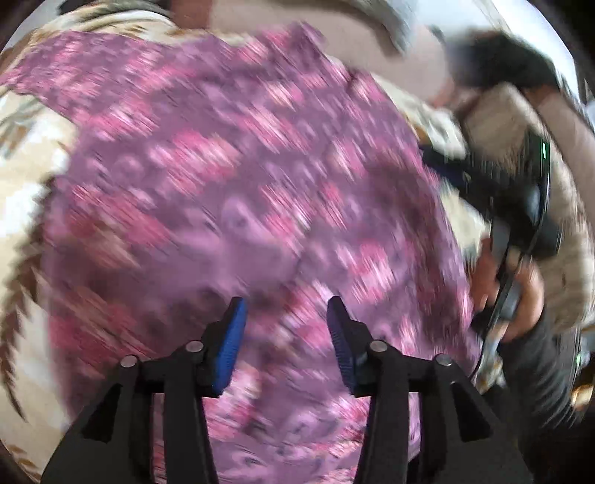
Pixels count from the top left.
- distance from camera to the point at (433, 93)? I need it in mm. Roughly is fine.
= 445
- Is the point at (203, 387) farther from the camera than the point at (288, 89), or is it the other way around?
= point at (288, 89)
- Is the point at (300, 202) nearer the camera than the point at (279, 424), or is it the reverse?
= point at (279, 424)
- How much depth separates the point at (252, 368) from the point at (342, 203)? I need it in mm. Roughly is fine.
= 72
